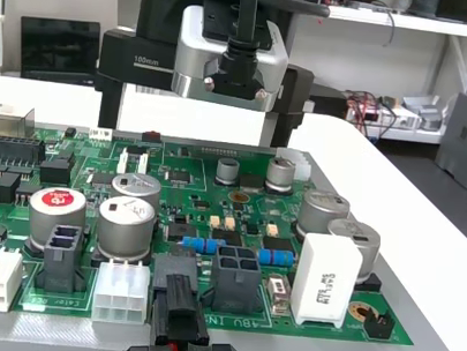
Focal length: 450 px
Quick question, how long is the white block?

roughly 2.6 centimeters

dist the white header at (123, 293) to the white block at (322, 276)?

roughly 5.6 centimeters

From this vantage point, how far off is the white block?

roughly 12.8 centimeters

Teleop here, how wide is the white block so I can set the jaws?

roughly 1.6 centimeters

